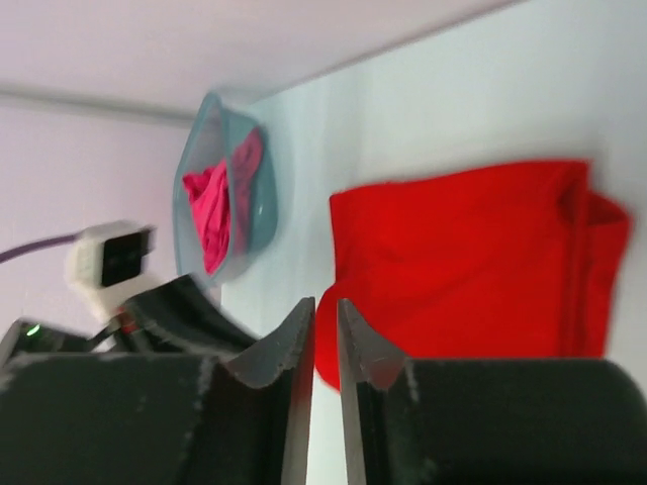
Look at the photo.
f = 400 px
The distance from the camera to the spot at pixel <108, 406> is 3.6 cm.
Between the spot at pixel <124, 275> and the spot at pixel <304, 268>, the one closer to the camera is the spot at pixel <124, 275>.
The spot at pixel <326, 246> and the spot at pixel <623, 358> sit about 27.7 cm from each other.
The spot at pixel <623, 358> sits 18.2 cm from the camera.
